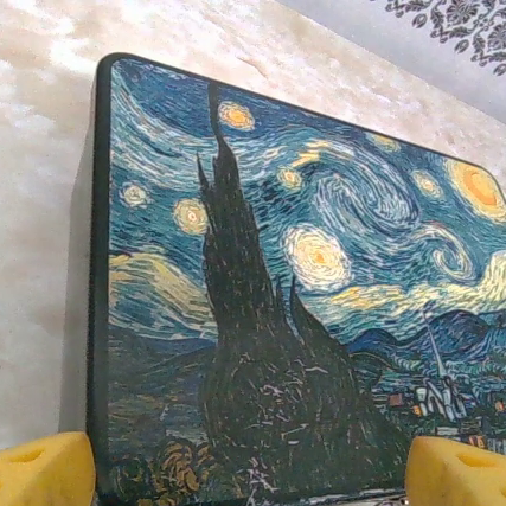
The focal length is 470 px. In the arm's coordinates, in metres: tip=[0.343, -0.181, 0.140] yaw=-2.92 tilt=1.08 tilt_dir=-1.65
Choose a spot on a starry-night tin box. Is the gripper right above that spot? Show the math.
Starry-night tin box: at (326, 273)
Going straight down, the gripper lands at: (176, 485)
Gap right in the image ≈ 0.054 m
Gap up in the image ≈ 0.082 m
Image right, in the arm's axes = (cos(yaw), sin(yaw)) = (cos(-2.92), sin(-2.92)) = (-0.976, -0.220)
Image up, in the arm's axes = (-sin(yaw), cos(yaw)) = (0.220, -0.976)
Move = gap right * image right + gap up * image up = 0.054 * (-0.976, -0.220) + 0.082 * (0.220, -0.976) = (-0.035, -0.092) m
Goal = tip + move = (0.343, -0.181) + (-0.035, -0.092) = (0.308, -0.273) m
Distance to move = sqrt((-0.035)^2 + (-0.092)^2) = 0.098 m
Lined up (within 0.02 m)? 0.098 >= 0.02, so no
